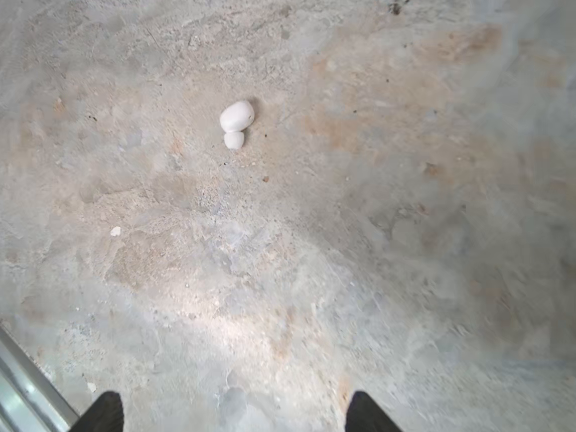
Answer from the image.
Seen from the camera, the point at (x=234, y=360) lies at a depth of 0.208 m.
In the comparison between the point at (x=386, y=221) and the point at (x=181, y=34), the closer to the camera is the point at (x=386, y=221).
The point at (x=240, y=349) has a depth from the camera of 0.208 m.
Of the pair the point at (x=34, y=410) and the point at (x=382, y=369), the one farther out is the point at (x=34, y=410).
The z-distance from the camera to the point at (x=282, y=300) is 0.203 m.
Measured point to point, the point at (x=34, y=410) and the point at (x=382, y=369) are 0.268 m apart.
